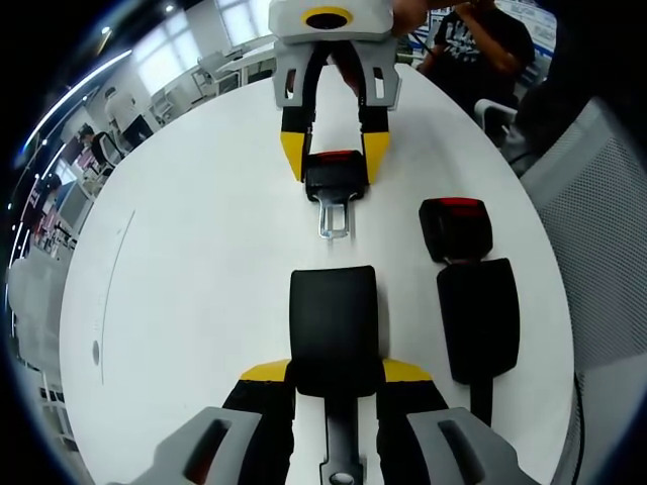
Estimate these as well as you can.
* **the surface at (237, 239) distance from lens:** 17.3 cm
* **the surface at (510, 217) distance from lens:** 14.9 cm
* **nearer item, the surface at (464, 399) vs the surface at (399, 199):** the surface at (464, 399)
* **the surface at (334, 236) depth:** 15.9 cm
